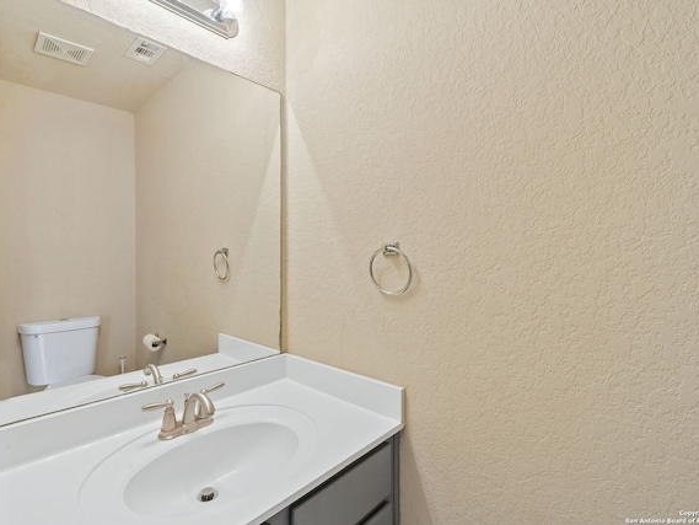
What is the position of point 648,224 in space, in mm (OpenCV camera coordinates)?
(545, -70, 670)

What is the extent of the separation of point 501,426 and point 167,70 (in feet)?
4.50

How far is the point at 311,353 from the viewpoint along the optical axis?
50.3 inches

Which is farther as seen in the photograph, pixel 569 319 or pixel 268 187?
pixel 268 187

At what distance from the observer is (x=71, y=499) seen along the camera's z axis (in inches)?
27.2

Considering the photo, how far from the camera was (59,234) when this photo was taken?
3.01 feet

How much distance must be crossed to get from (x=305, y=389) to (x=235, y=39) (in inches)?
48.6

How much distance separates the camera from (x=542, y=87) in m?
0.78

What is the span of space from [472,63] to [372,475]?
42.0 inches

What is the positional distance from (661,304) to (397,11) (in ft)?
3.15

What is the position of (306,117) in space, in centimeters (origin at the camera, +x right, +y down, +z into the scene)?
(-16, -52, 127)

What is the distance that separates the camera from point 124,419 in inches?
37.5

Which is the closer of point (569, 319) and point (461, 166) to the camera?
point (569, 319)

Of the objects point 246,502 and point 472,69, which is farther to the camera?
point 472,69

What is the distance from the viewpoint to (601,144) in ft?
2.33

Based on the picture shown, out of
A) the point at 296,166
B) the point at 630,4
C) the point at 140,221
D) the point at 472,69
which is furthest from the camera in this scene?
the point at 296,166

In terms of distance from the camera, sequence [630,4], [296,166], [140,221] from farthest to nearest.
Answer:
[296,166], [140,221], [630,4]

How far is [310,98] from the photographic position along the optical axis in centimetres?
126

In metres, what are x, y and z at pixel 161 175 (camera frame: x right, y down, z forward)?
(-0.60, -0.28, 1.11)

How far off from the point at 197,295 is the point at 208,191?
37 centimetres

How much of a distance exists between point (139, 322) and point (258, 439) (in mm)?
511

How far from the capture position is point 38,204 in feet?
2.87

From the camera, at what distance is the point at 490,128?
2.79 feet
